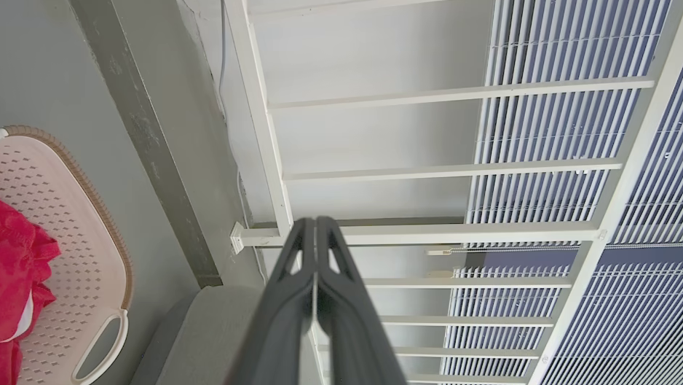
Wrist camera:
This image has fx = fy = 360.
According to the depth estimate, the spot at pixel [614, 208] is 89.5 centimetres from the camera.
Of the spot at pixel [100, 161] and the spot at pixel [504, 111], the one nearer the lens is the spot at pixel [100, 161].
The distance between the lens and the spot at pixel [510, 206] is 97.7 centimetres.
